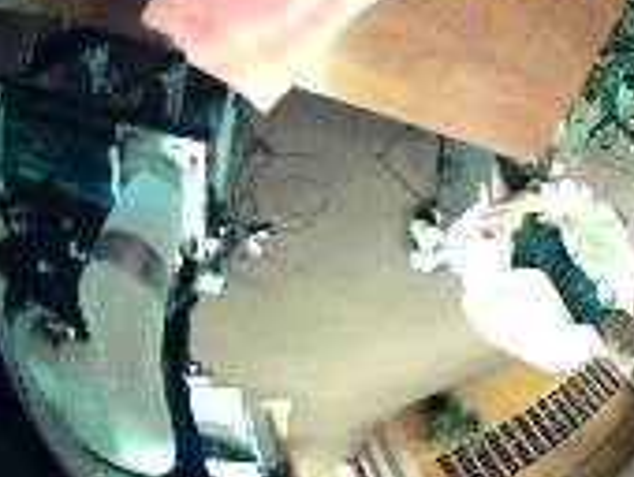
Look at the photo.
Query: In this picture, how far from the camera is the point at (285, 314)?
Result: Roughly 1.85 metres
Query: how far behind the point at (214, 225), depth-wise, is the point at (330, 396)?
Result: Roughly 2.10 metres
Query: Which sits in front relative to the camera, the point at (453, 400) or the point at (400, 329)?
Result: The point at (400, 329)
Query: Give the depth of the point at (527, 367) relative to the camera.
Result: Roughly 3.65 metres
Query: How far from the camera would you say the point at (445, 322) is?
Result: Roughly 2.28 metres
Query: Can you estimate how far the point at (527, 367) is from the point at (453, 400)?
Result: Roughly 1.36 metres
